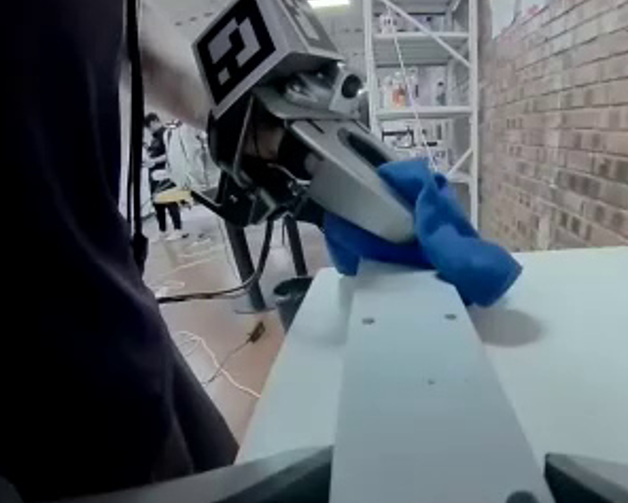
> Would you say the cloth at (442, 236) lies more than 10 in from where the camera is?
no
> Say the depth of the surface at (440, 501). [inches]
about 2.5 in
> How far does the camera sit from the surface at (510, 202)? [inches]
about 48.8 in
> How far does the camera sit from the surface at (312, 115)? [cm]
about 20.0 cm
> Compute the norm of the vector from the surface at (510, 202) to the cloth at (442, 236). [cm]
about 134.2 cm
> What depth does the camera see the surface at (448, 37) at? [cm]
about 152.7 cm
